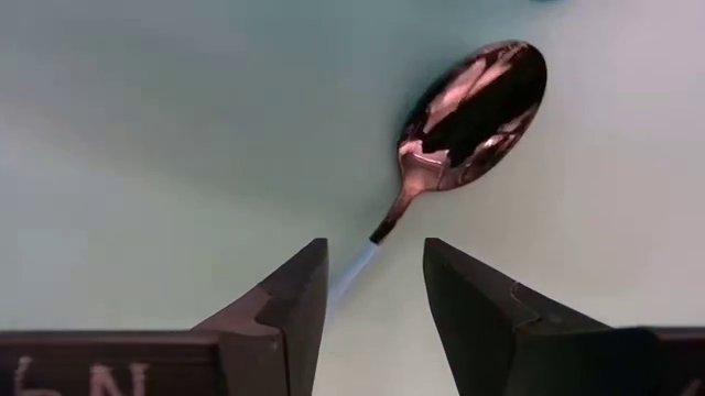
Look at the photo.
- depth to the surface at (99,131) (centimetres): 12.0
- estimated depth of the surface at (419,309) (centimetres): 13.7
- the surface at (257,92) depth estimate (centimetres): 12.2
- measured depth of the surface at (657,282) (centimetres): 14.1
- distance from camera to the surface at (123,375) (centimetres): 3.3
- camera range to the surface at (177,64) (centimetres): 11.9
